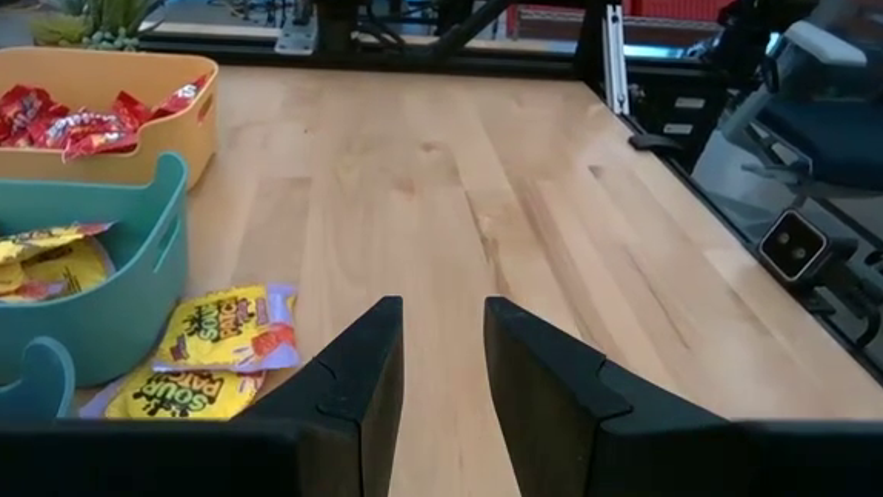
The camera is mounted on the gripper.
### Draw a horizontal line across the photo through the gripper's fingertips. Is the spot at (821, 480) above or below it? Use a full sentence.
The spot at (821, 480) appears below the gripper's fingertips in the photo.

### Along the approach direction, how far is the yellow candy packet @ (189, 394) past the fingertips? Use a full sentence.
Along the tool axis, the yellow candy packet @ (189, 394) sits beyond the tool tip by 117 mm.

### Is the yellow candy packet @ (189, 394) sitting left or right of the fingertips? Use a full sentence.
The yellow candy packet @ (189, 394) is positioned to the gripper's left.

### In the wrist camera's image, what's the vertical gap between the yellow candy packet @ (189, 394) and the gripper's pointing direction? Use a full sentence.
The end-effector-frame vertical offset from the gripper line to the yellow candy packet @ (189, 394) comes out to 113 mm down.

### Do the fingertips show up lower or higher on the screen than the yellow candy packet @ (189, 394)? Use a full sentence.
In the photo, the fingertips appear higher than the yellow candy packet @ (189, 394).

